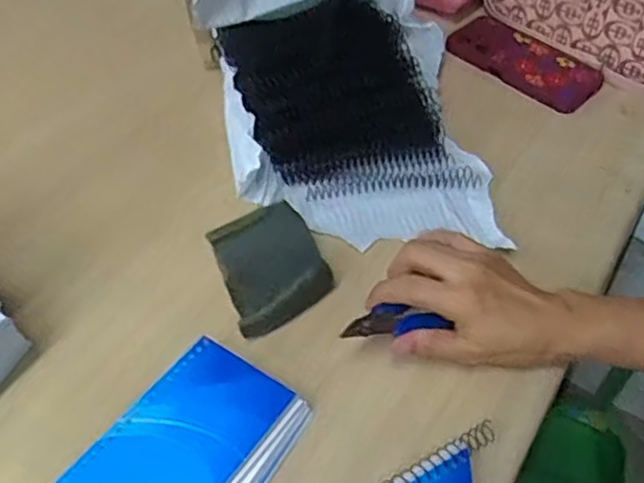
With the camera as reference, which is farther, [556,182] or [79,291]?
[556,182]

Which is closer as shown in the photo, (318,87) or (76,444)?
(76,444)

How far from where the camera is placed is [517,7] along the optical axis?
71.9cm

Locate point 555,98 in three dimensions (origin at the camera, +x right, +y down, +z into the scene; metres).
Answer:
(0.248, -0.152, 0.656)

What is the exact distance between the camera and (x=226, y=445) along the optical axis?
16.05 inches

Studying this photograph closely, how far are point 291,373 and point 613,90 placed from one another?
0.466 metres

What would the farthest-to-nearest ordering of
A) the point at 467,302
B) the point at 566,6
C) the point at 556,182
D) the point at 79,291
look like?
1. the point at 566,6
2. the point at 556,182
3. the point at 79,291
4. the point at 467,302

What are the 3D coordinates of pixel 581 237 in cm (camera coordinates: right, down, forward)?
(22.9, -0.3, 54.4)

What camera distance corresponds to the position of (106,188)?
58.2 cm

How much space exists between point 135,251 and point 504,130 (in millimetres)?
349

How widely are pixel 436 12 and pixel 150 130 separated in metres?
0.353

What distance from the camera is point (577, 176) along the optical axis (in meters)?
0.586

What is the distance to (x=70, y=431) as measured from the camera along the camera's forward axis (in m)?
0.451

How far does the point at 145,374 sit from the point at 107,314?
0.058m

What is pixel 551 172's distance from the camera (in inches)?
23.13

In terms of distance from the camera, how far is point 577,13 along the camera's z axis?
0.666m

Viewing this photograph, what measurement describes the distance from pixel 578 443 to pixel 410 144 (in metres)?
1.016

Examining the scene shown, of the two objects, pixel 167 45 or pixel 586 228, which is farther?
pixel 167 45

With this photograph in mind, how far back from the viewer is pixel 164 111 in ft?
2.168

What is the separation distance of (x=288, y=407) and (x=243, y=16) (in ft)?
1.235

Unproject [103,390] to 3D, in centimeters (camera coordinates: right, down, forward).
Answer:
(-13.9, 9.7, 46.2)

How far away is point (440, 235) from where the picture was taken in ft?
1.596

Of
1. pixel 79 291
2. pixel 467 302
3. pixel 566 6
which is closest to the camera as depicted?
pixel 467 302
